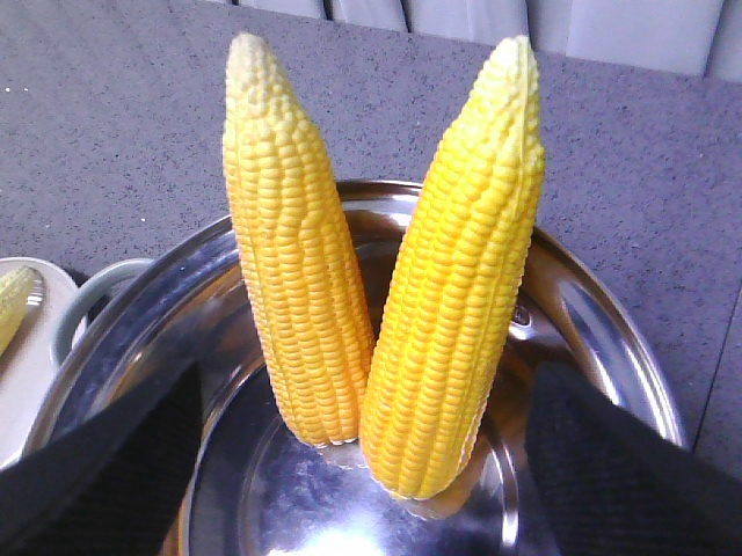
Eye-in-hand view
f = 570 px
Find: distance between gripper tips and the bright cob at (x=449, y=306). Write numbers in words.
Answer:
eight centimetres
Find: distance between gripper tips and the white plate. Write numbers in words.
Answer:
thirty-nine centimetres
